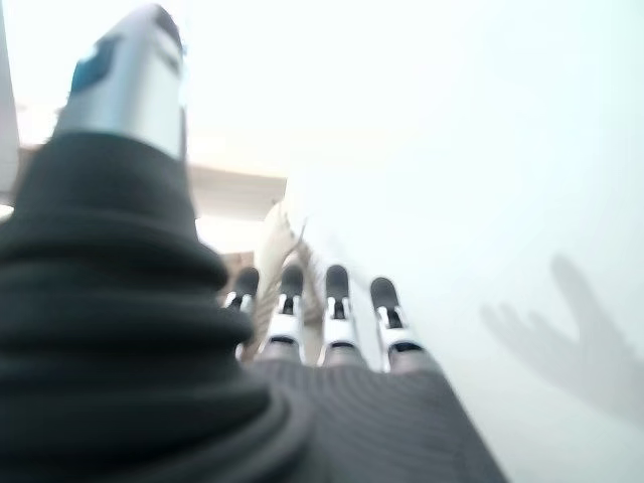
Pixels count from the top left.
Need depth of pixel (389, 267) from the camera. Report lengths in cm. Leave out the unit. 59.0
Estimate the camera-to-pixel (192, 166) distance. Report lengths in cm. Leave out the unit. 264.7
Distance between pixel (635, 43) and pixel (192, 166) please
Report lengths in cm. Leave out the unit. 268.8
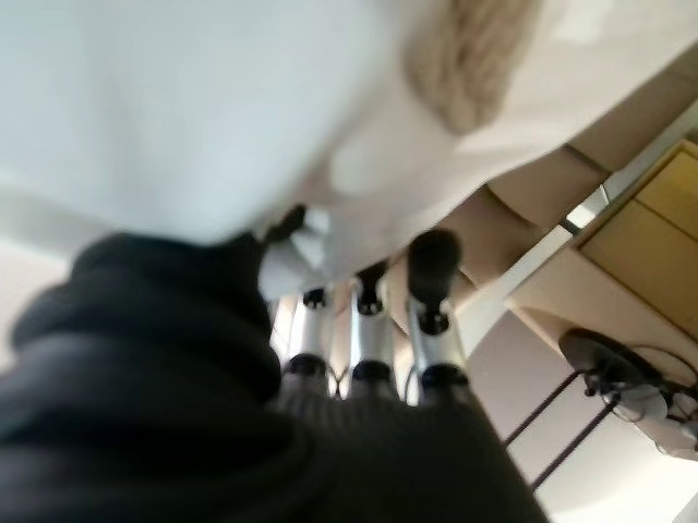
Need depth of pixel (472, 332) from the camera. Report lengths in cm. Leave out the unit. 77.4
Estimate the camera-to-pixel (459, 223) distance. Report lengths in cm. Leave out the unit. 74.7
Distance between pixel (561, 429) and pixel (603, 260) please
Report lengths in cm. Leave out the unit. 38.5
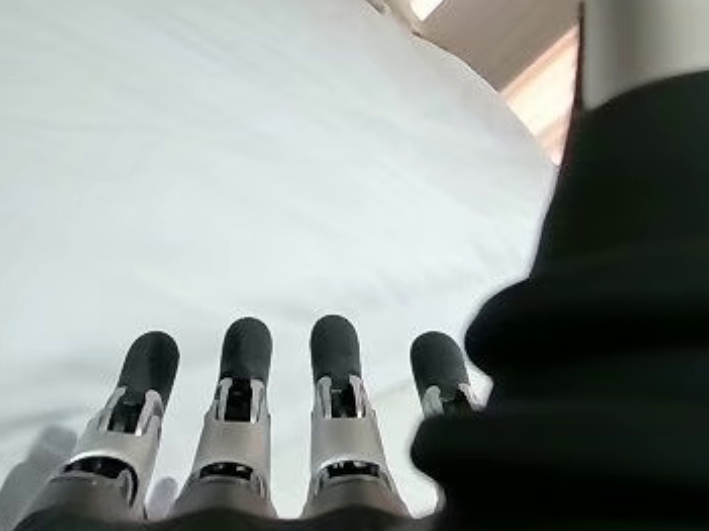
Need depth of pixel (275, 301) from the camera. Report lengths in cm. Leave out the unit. 33.4
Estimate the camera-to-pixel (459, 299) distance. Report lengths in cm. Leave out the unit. 47.4
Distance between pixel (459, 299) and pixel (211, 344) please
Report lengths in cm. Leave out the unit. 23.7
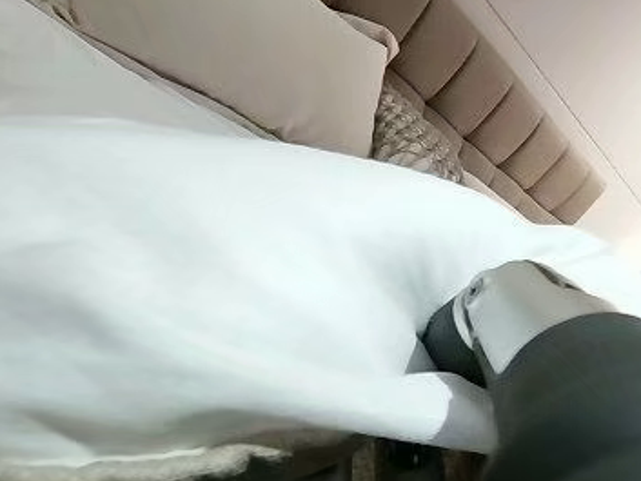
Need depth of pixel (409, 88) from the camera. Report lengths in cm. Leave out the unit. 145.9
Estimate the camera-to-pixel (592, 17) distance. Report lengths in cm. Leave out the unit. 169.3
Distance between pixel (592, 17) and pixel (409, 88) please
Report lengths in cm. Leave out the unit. 67.4
